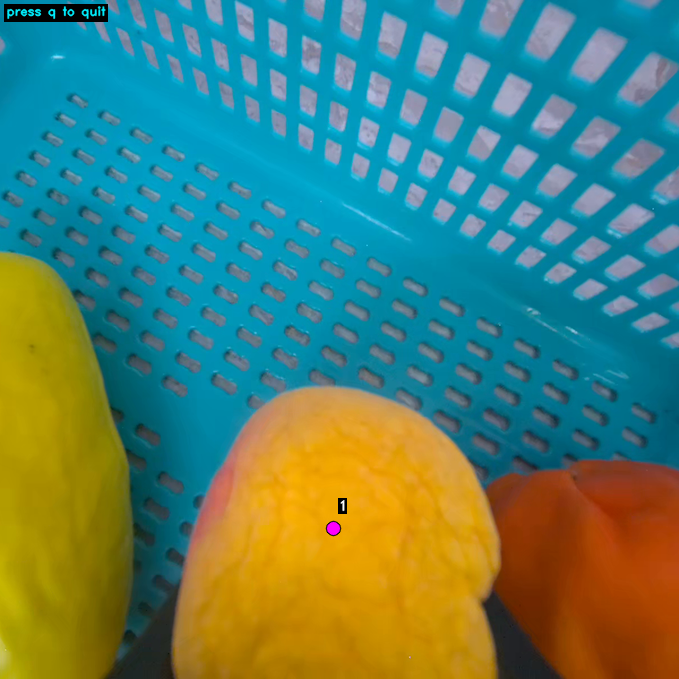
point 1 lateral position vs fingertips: 2 millimetres to the right
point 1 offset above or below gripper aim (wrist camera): 34 millimetres up
